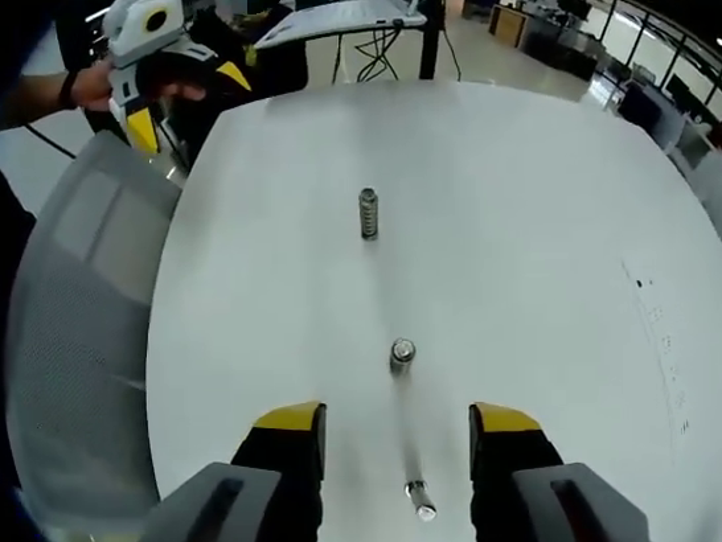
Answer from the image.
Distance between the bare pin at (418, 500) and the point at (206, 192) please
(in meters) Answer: about 0.401 m
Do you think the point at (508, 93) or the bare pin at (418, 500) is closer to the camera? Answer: the bare pin at (418, 500)
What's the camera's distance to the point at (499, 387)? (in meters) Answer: about 0.192 m
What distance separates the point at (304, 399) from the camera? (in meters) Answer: about 0.200 m
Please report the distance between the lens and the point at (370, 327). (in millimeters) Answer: about 227 mm
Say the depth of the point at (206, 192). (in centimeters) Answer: about 32.8 cm
